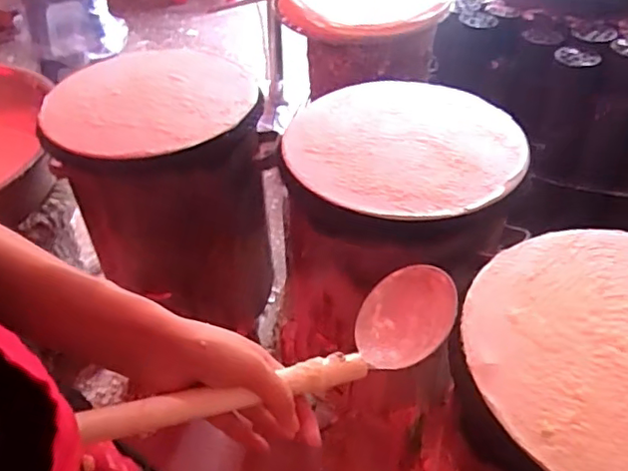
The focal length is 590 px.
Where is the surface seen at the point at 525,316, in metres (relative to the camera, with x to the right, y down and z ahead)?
(0.235, 0.090, 0.658)

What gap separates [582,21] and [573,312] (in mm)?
1065

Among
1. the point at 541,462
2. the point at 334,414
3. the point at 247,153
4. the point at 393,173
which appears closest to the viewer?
the point at 541,462

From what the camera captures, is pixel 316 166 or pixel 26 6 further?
pixel 26 6

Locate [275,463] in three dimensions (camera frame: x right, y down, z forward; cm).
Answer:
(-9.8, 58.1, 151.0)

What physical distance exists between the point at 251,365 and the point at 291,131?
639mm

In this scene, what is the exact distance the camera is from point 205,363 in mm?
394

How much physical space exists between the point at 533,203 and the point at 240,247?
0.737 meters

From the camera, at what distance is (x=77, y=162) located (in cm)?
95.7

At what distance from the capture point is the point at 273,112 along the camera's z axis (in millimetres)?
2353

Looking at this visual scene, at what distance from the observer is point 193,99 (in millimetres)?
1039

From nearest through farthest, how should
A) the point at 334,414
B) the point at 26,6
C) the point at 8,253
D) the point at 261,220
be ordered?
1. the point at 8,253
2. the point at 261,220
3. the point at 334,414
4. the point at 26,6

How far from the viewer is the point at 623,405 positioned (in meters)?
0.573

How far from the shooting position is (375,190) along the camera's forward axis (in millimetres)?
841

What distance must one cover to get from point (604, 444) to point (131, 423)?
427 mm

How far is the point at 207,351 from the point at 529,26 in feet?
4.551

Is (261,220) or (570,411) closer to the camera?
(570,411)

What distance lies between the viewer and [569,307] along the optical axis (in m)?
0.661

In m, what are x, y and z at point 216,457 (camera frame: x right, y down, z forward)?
(-0.255, 0.582, 1.555)

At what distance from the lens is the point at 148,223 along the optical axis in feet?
3.537

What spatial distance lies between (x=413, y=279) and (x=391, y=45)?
83.5 cm

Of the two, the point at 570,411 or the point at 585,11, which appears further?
the point at 585,11

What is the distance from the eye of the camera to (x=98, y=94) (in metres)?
1.055
